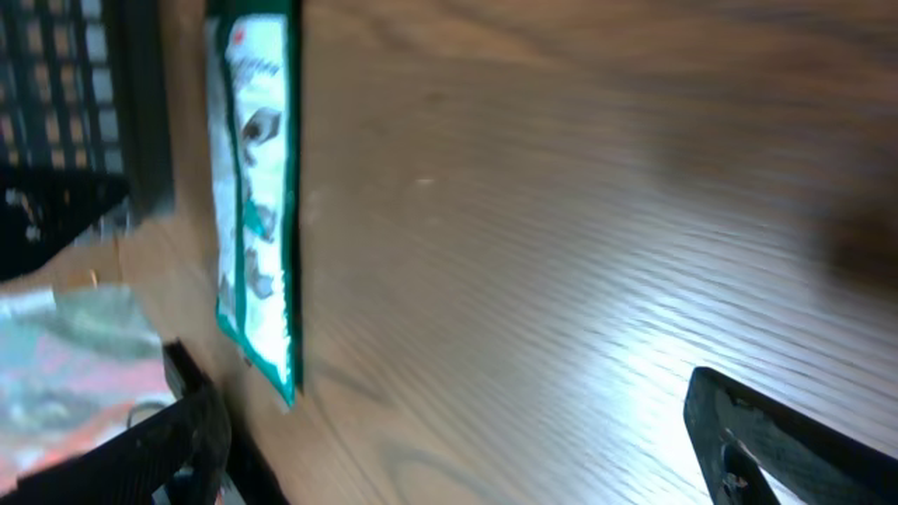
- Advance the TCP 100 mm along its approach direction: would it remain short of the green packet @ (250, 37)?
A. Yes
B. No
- A.
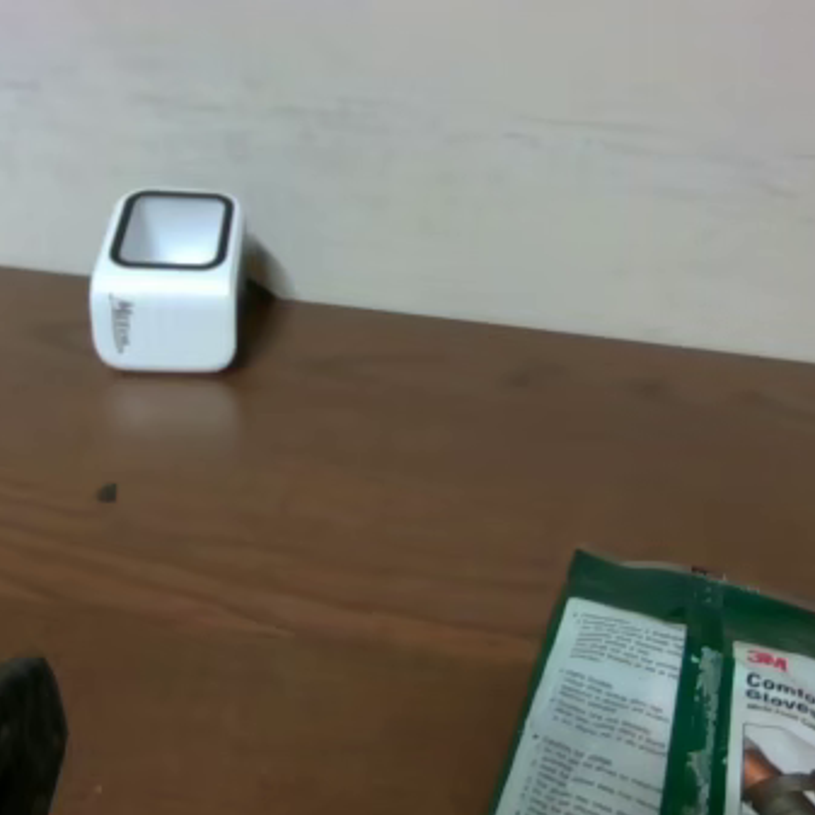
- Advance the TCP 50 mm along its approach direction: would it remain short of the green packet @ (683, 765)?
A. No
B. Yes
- B.
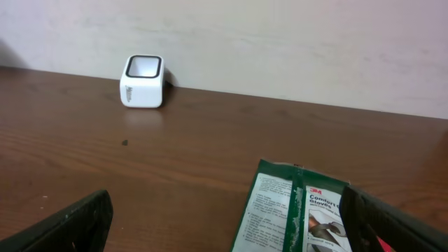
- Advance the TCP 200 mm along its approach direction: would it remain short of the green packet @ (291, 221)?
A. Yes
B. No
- B.
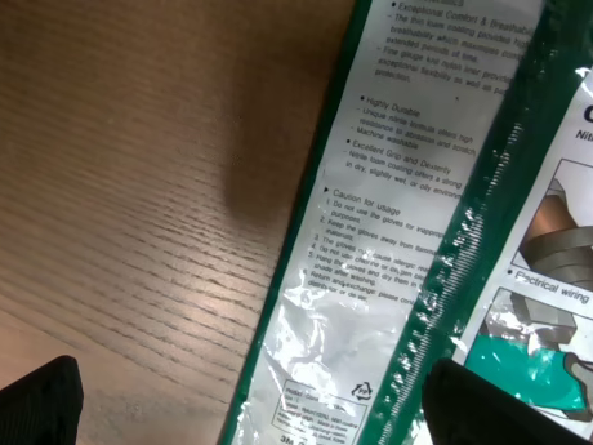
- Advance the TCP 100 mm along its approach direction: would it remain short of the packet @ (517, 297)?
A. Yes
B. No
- B.
